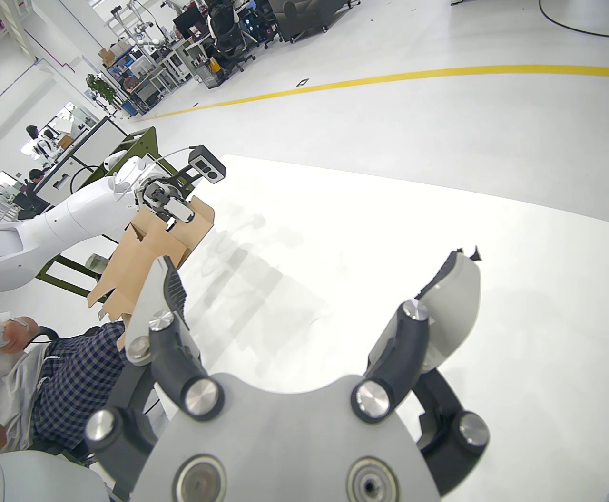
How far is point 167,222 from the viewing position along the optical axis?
356 mm

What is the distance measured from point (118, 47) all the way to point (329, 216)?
212.36 inches

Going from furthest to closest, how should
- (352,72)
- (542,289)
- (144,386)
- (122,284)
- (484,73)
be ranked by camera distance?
(352,72)
(484,73)
(122,284)
(542,289)
(144,386)

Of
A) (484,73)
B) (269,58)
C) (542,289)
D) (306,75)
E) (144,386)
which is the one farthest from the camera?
(269,58)

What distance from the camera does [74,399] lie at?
0.496 m

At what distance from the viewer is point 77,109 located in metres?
3.906

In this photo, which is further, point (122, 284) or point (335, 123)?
point (335, 123)

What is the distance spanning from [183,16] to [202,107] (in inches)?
44.61

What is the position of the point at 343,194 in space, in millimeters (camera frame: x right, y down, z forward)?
(89, -90, 470)

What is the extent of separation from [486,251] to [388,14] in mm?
3486

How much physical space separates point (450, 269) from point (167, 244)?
1.150ft

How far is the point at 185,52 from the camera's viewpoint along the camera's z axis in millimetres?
3187

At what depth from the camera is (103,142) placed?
126.8 cm

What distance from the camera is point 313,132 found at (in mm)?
1761

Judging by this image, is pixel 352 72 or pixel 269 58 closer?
pixel 352 72

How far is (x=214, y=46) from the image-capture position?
2969 mm

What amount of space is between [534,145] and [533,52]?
2.956 feet

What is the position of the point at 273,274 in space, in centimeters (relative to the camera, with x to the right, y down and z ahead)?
(-5.3, 7.1, 44.5)

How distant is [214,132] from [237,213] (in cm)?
239.4

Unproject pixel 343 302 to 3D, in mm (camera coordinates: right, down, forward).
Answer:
(67, 100, 354)

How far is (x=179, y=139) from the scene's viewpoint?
290.8 centimetres

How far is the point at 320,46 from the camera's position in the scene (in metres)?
2.717

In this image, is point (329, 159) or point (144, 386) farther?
point (329, 159)
